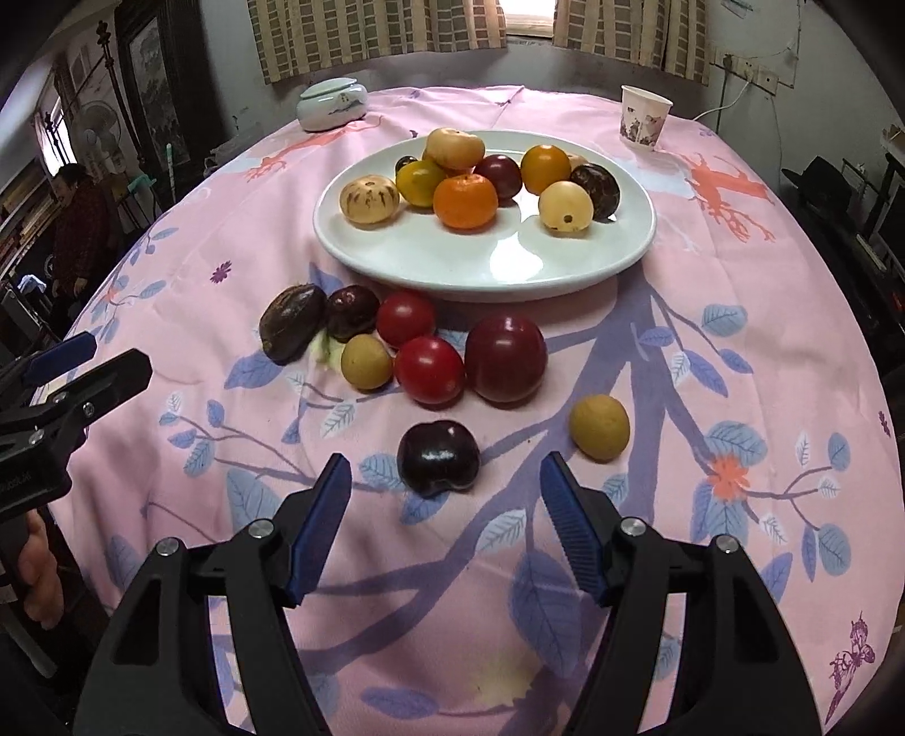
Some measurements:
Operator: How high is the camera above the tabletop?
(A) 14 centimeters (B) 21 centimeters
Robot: A
